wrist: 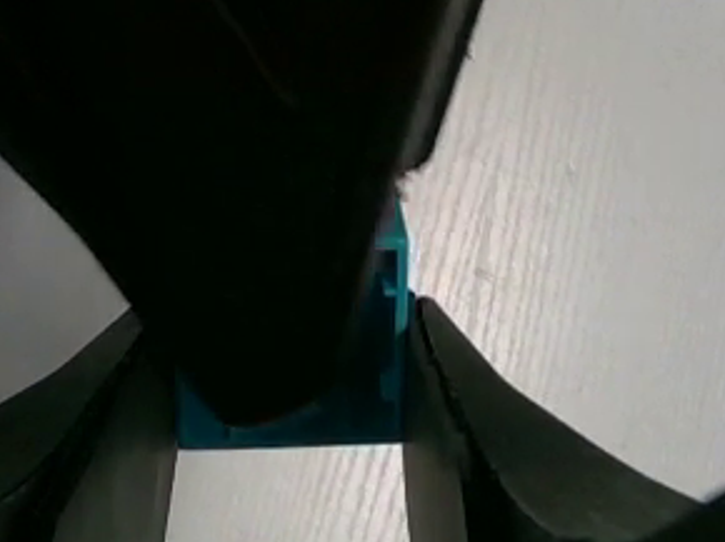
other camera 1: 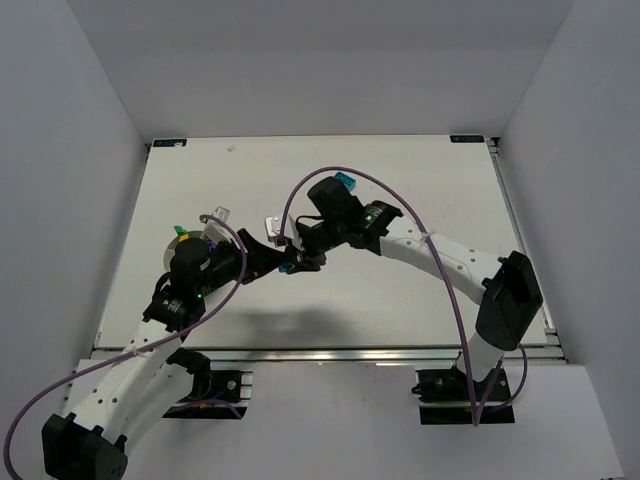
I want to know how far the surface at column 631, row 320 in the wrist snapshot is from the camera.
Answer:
I'd estimate 14 inches.
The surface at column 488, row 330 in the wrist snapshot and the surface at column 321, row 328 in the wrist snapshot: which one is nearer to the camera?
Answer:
the surface at column 321, row 328 in the wrist snapshot
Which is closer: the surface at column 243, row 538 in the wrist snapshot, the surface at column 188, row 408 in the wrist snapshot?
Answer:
It's the surface at column 188, row 408 in the wrist snapshot.
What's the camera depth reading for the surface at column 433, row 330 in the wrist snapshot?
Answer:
Around 5 inches.
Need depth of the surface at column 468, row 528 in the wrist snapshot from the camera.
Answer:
It's 3 inches away.
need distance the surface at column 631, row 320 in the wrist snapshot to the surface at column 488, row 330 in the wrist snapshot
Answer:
Around 2 inches.
